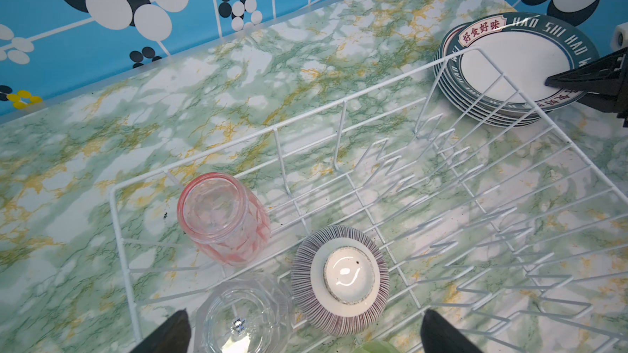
> If I flick the dish rack at pixel (x=492, y=215) sideways toward whichever left-or-right border of the image is closest, does it go right or left?
1: right
2: left
1
> In a selfie-style mirrored version of this photo, is the dish rack at pixel (x=492, y=215) on the left side?
1: no
2: yes
2
